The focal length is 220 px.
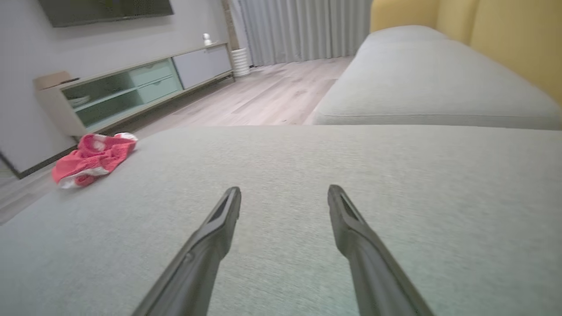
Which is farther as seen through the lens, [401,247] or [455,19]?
[455,19]

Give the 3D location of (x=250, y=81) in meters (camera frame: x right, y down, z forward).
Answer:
(-0.402, -1.245, 2.864)

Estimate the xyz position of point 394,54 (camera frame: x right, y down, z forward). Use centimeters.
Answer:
(48.8, -52.1, 91.3)

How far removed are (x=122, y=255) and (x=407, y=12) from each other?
9.365 ft

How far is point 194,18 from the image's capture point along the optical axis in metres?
2.687

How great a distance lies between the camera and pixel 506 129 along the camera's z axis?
309 millimetres

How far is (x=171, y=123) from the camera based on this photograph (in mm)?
1910

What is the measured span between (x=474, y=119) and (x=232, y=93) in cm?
239.5

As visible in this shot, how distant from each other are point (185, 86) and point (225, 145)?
2256 millimetres

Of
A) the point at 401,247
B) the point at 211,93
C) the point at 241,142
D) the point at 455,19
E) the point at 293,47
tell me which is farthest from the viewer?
the point at 293,47

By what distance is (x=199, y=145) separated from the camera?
425 mm

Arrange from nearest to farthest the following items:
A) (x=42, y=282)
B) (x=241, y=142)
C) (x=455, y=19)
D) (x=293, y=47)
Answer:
(x=42, y=282) → (x=241, y=142) → (x=455, y=19) → (x=293, y=47)

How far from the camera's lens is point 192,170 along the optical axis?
1.116 feet

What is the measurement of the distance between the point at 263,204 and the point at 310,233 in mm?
66

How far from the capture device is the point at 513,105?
42.1 centimetres

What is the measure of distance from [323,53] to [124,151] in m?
3.629

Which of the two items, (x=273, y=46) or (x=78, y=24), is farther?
(x=273, y=46)

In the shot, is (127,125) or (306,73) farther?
(306,73)

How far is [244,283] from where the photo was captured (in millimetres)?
178

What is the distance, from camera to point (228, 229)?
0.283 feet

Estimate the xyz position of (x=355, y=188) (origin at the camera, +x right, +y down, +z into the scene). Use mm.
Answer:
(81, 14, 235)

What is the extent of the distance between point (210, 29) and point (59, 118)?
2232mm

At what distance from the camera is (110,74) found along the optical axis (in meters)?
1.704
